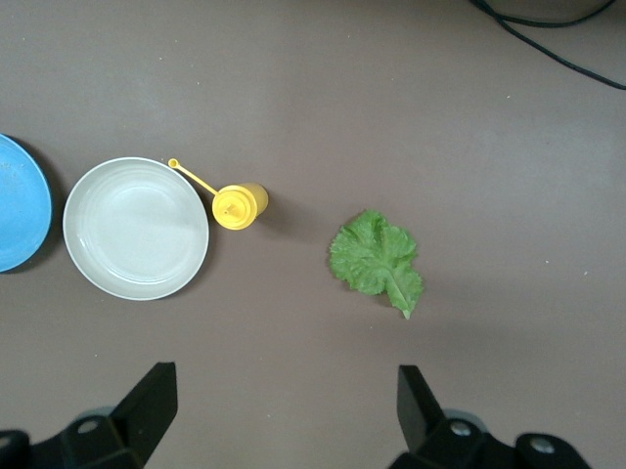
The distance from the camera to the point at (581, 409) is 23.8 in.
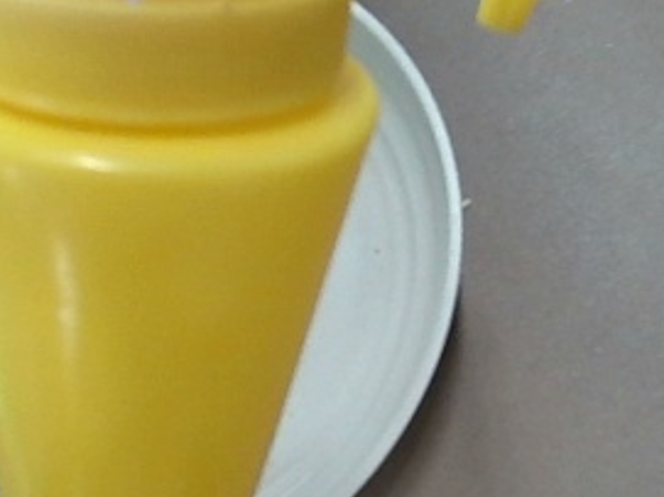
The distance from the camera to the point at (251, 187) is 2.9 in.
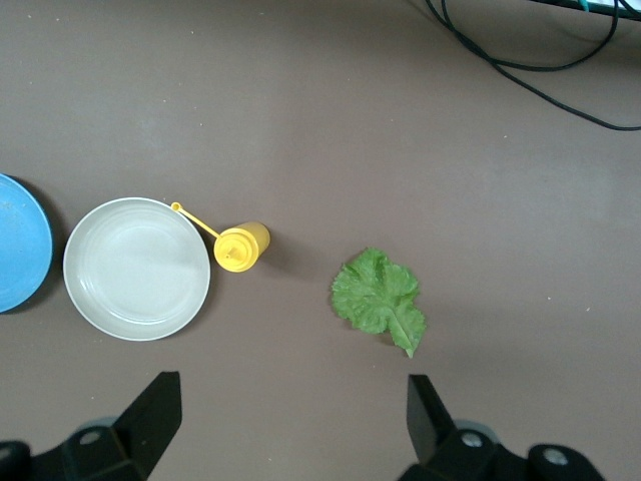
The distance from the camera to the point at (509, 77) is 21.4 in.
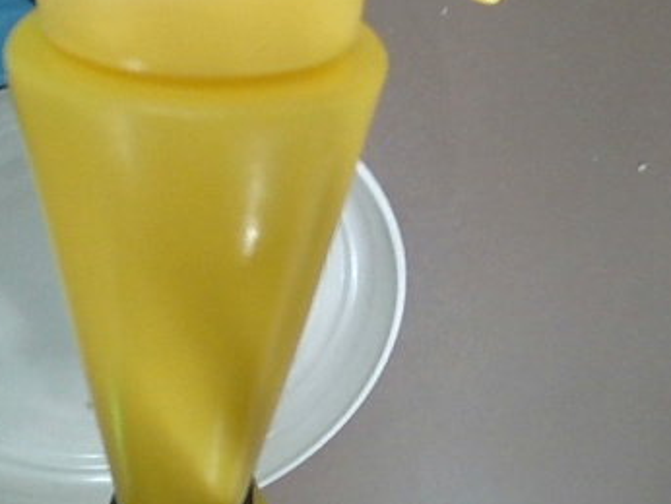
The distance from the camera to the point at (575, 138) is 11.7 in.
